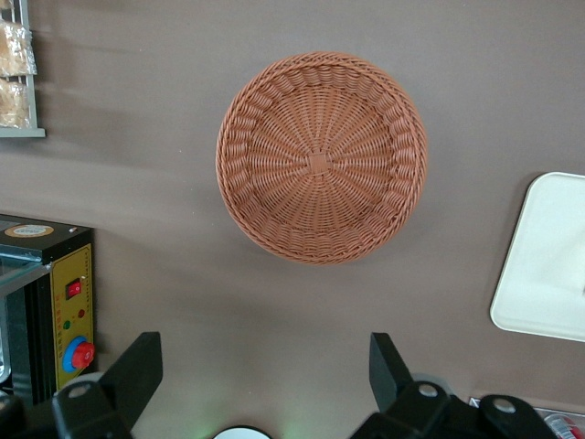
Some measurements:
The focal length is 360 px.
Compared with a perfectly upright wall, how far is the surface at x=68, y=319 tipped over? Approximately 0 degrees
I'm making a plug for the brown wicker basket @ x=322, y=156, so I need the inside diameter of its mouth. Approximately 0.274 m
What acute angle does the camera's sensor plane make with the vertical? Approximately 76 degrees
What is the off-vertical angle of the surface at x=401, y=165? Approximately 32 degrees
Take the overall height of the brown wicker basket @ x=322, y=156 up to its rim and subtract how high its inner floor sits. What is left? Approximately 0.048 m
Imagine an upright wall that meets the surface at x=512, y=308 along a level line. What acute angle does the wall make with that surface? Approximately 90 degrees
